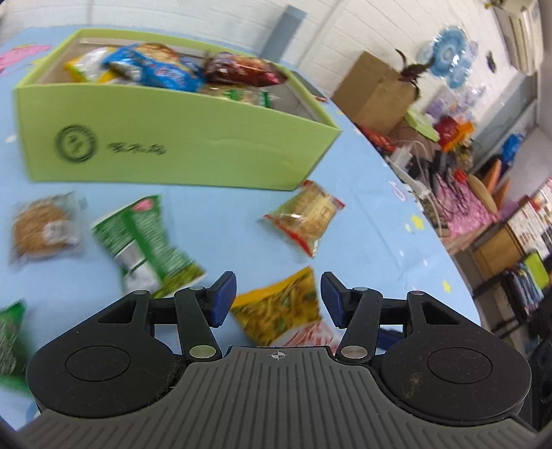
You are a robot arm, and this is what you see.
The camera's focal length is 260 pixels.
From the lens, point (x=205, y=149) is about 19.8 centimetres away.
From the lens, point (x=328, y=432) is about 3.6 centimetres away.
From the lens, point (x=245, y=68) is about 21.2 centimetres away.
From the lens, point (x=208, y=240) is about 20.1 centimetres away.
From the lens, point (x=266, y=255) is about 22.0 centimetres away.
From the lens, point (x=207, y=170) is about 21.8 centimetres away.
